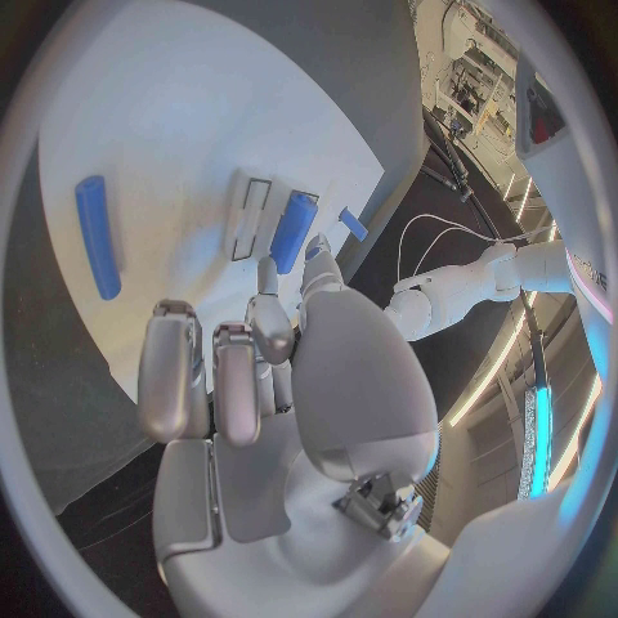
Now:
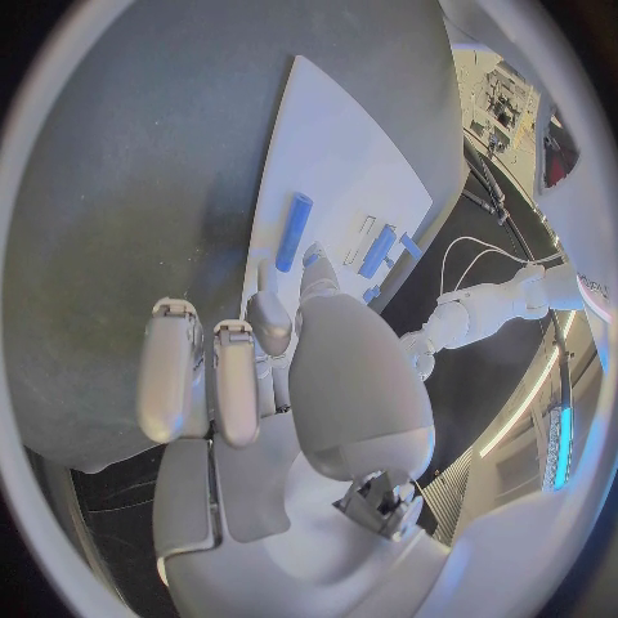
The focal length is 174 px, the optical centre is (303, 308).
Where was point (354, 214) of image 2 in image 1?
[233, 186]
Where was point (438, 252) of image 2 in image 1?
[394, 233]
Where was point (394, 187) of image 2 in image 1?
[312, 140]
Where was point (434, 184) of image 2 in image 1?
[384, 150]
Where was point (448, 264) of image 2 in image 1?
[405, 246]
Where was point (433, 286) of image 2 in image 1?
[388, 271]
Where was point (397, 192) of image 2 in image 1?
[319, 149]
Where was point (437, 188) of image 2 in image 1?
[388, 156]
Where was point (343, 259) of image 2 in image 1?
[231, 258]
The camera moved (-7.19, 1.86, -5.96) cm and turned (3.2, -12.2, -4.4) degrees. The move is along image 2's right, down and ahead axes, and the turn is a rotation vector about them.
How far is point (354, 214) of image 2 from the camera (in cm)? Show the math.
Same point in image 1: (233, 186)
Lens distortion: too large to triangulate
Depth ≈ 16.7 cm
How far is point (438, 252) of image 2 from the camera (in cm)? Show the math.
Same point in image 1: (394, 233)
Lens distortion: too large to triangulate
Depth ≈ 62.6 cm
